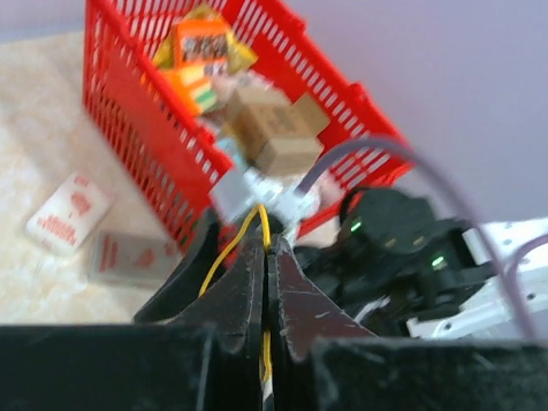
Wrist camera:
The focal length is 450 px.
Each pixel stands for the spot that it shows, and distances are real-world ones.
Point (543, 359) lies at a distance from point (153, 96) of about 55.8 cm.
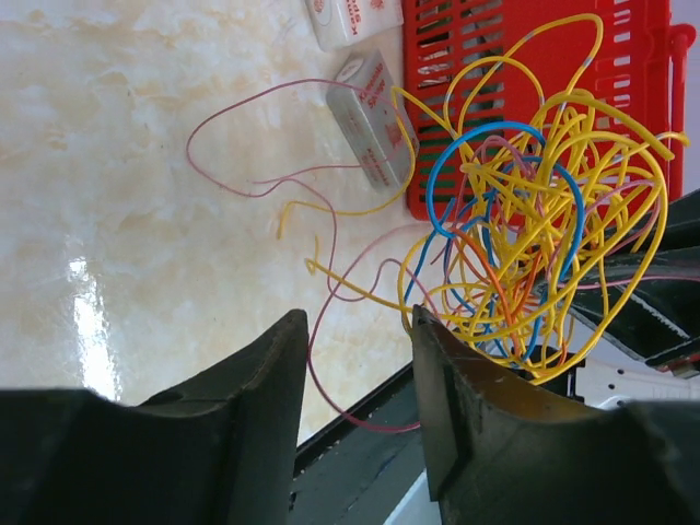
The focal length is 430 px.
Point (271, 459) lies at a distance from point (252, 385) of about 1.7 cm.
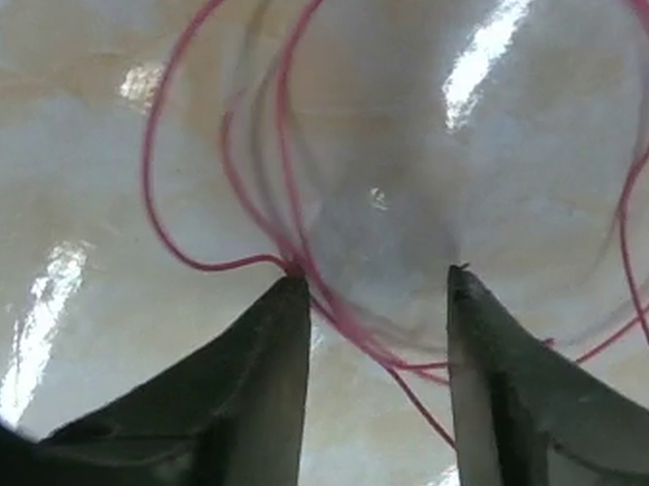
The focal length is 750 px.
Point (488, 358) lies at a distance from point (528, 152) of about 5.0 cm.
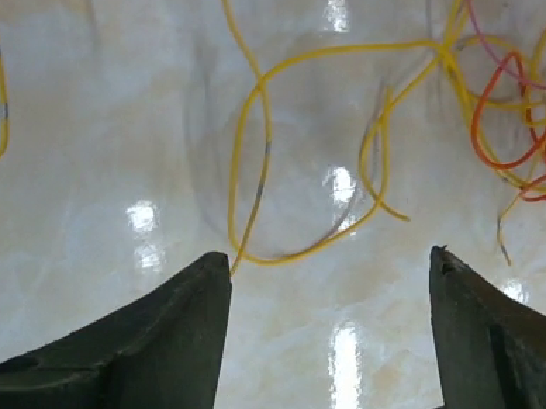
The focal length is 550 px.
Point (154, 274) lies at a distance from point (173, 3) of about 9.4 cm.
